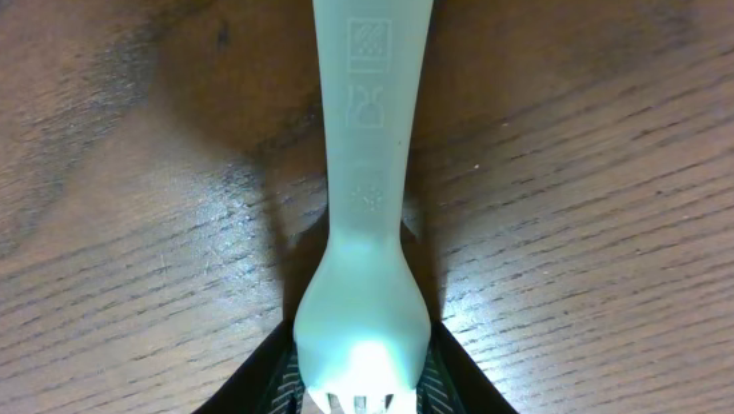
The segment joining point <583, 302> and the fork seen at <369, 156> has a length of 2.3 in.
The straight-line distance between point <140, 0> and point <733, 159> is 3.9 in.
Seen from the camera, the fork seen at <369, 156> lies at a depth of 2.7 in.
